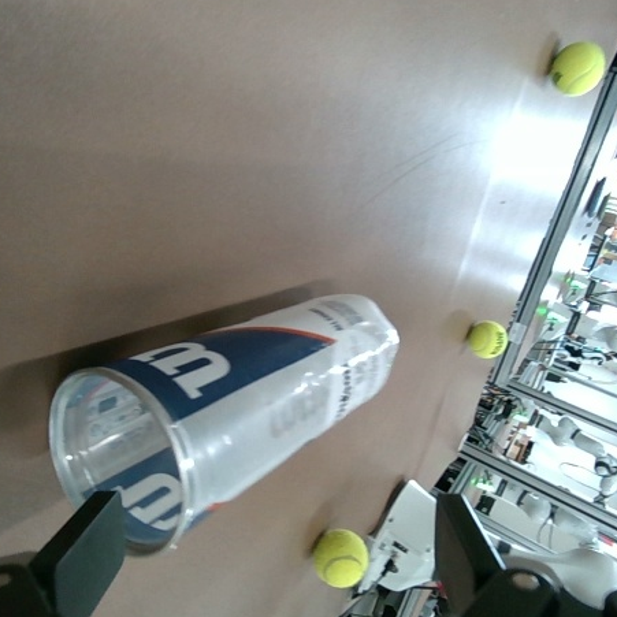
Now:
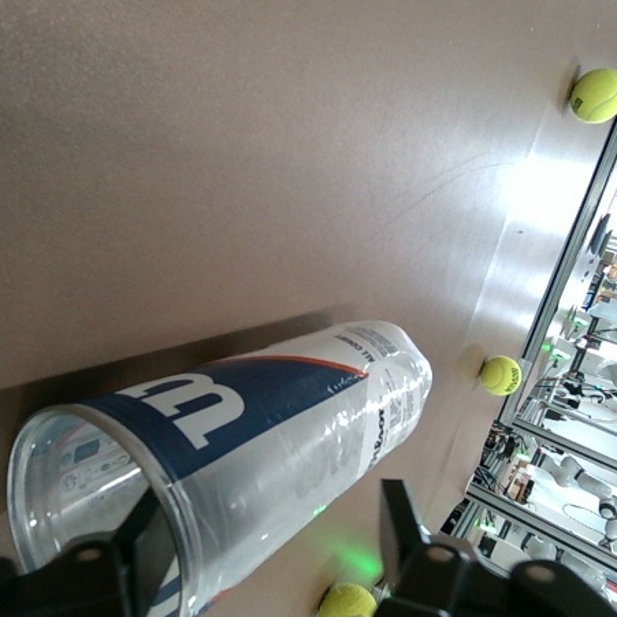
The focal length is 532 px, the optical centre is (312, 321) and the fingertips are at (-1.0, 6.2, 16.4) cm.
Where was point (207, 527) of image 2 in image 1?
[200, 456]
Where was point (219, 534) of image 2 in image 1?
[210, 461]
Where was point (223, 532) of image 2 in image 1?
[213, 461]
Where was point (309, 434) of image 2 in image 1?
[282, 388]
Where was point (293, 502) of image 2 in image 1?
[269, 440]
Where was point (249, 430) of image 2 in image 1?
[233, 385]
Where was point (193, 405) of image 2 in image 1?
[189, 367]
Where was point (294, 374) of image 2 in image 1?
[271, 341]
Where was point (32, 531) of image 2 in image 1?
[69, 464]
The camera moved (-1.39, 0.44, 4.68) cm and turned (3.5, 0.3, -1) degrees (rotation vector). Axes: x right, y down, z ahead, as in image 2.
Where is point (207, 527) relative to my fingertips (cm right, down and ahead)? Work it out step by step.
Same point in image 1: (200, 456)
Lens distortion: small
Corrected for the turn = (200, 456) rotated by (-3.5, -0.3, 1) degrees = (192, 489)
Disparity in y = 489 - 527 = -38 px
Pixels from centre = 489 - 321 = 168 px
Depth = (focal length × move down - pixels from centre × move ahead) / disparity = (532 × 0.44 - 168 × 4.68) / (-38) = (234.08 - 786.24) / (-38) = -552.16 / (-38) = 14.5 cm
Right of the camera = (x - centre x) × depth / focal length = (207 - 312) × 14.5 / 532 = -2.9 cm
Down from the camera = (y - centre y) × depth / focal length = (527 - 321) × 14.5 / 532 = 5.6 cm
Offset = (right, down, depth) - fingertips = (-2.9, 5.6, 14.5) - (-1.0, 6.2, 16.4) = (-1.9, -0.6, -1.9) cm
If I closed now, would that point be between the fingertips? yes
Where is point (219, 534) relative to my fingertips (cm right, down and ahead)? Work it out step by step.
Same point in image 1: (210, 461)
Lens distortion: small
Corrected for the turn = (210, 461) rotated by (-3.5, -0.3, 1) degrees = (202, 495)
Disparity in y = 495 - 534 = -39 px
Pixels from centre = 495 - 321 = 174 px
Depth = (focal length × move down - pixels from centre × move ahead) / disparity = (532 × 0.44 - 174 × 4.68) / (-39) = (234.08 - 814.32) / (-39) = -580.24 / (-39) = 14.9 cm
Right of the camera = (x - centre x) × depth / focal length = (219 - 312) × 14.9 / 532 = -2.6 cm
Down from the camera = (y - centre y) × depth / focal length = (534 - 321) × 14.9 / 532 = 6.0 cm
Offset = (right, down, depth) - fingertips = (-2.6, 6.0, 14.9) - (-1.0, 6.2, 16.4) = (-1.6, -0.2, -1.5) cm
If I closed now, would that point be between the fingertips? yes
